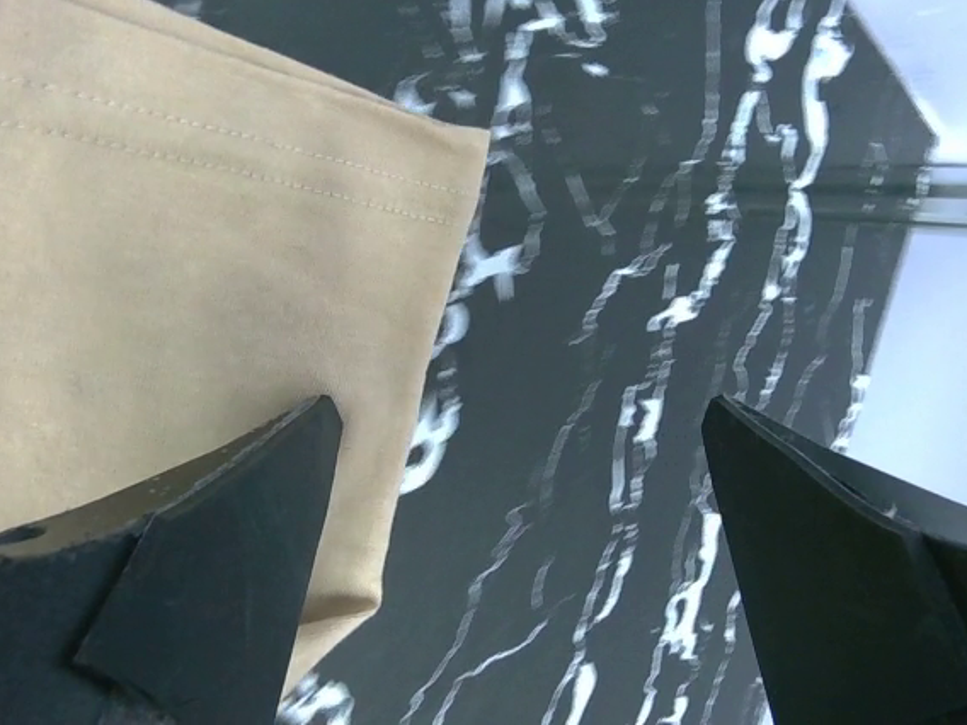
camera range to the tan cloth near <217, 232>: 12.8 cm
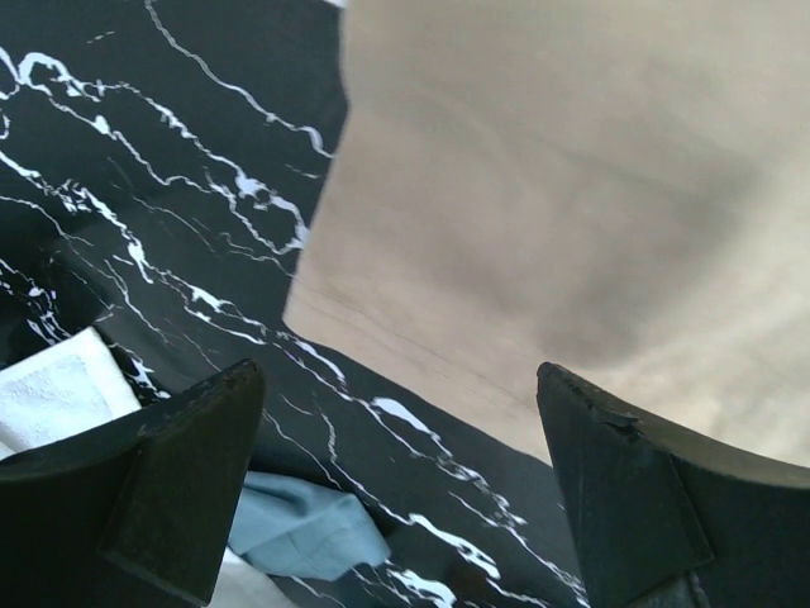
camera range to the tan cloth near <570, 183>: 13.6 cm
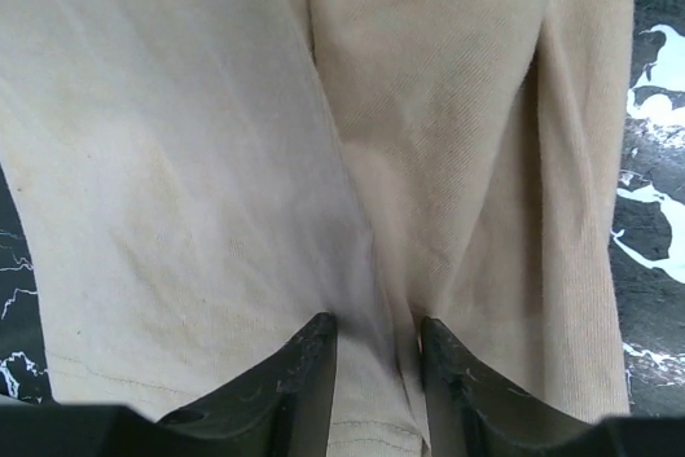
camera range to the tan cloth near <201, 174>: 16.3 cm
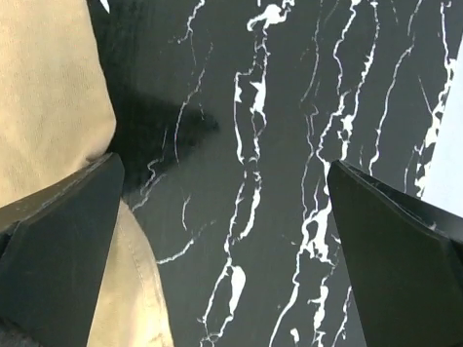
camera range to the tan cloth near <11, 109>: 13.1 cm
